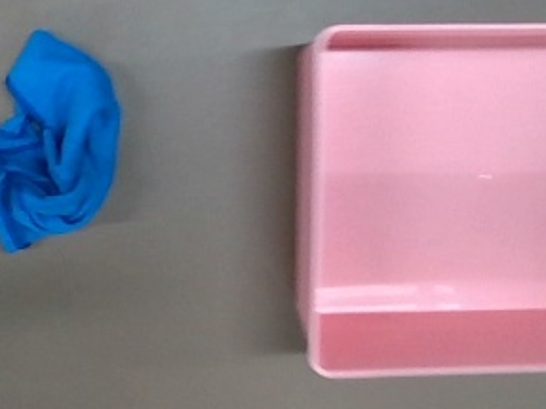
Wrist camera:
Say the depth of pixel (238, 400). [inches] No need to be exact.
Pixel (238, 400) sits about 25 inches away.

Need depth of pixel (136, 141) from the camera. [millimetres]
That's 575 millimetres.

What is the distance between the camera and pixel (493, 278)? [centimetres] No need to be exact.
I'd estimate 63 centimetres.

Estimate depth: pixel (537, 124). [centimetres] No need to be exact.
It's 61 centimetres away.

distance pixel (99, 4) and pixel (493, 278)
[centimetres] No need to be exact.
Estimated: 39 centimetres.

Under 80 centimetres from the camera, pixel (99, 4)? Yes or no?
Yes

